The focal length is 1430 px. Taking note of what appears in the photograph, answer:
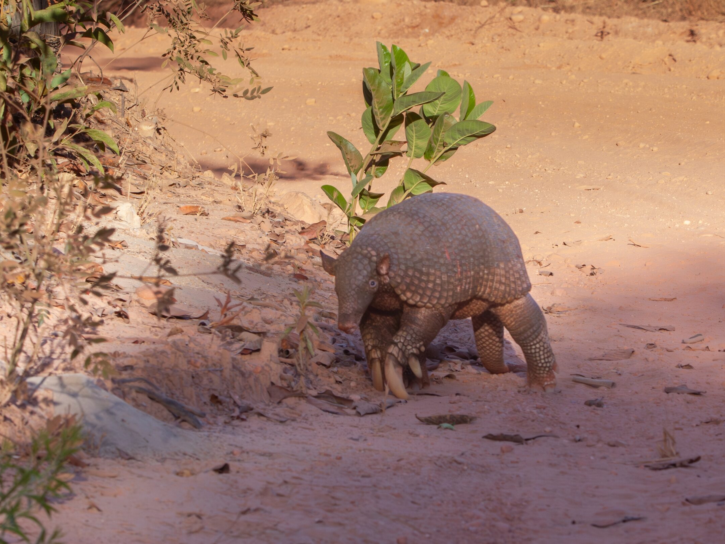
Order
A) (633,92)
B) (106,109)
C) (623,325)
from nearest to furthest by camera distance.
1. (623,325)
2. (106,109)
3. (633,92)

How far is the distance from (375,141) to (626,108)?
12.2 meters

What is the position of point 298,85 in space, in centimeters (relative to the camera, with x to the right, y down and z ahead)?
(-125, -366, 2803)

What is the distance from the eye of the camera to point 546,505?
534cm

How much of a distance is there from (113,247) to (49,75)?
1243 mm

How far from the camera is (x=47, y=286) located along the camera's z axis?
778 centimetres

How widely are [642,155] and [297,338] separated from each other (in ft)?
41.0

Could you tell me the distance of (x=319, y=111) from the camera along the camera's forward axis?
2540 cm

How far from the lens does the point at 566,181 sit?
19.2 meters

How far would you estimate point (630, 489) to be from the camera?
18.3 feet

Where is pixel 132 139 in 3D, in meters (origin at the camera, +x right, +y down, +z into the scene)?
(-2.37, -1.36, 14.76)

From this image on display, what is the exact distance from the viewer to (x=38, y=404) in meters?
5.59

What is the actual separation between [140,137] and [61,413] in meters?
9.86

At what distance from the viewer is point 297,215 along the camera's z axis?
15468mm

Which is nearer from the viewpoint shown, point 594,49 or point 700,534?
point 700,534

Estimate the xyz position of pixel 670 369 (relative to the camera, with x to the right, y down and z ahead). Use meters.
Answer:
(1.91, 0.60, 8.85)

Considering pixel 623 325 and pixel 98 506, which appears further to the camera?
pixel 623 325

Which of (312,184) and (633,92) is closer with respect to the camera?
(312,184)

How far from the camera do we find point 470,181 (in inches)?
780

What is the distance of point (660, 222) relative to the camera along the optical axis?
15943 millimetres

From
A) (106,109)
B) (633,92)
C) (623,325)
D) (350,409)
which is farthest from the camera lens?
(633,92)

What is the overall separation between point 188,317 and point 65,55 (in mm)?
23721

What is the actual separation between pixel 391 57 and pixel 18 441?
7.36m
